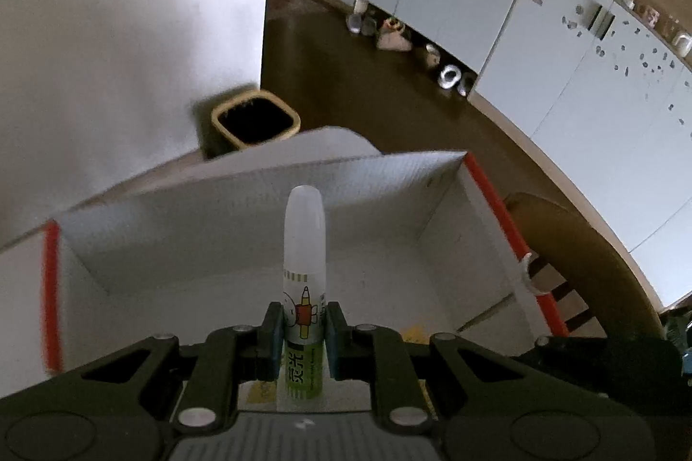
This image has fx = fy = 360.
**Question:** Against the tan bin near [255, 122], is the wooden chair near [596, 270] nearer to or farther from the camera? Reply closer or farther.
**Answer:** Closer.

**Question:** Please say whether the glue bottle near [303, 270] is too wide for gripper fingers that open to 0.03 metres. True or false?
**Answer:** False.

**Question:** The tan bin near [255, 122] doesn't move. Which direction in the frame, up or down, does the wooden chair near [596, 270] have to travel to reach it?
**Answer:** Up.

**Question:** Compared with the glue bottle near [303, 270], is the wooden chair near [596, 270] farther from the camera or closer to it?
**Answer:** Farther.

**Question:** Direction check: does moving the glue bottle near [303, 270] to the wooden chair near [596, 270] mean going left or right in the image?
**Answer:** Right.

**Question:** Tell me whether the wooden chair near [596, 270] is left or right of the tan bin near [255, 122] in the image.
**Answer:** Right.

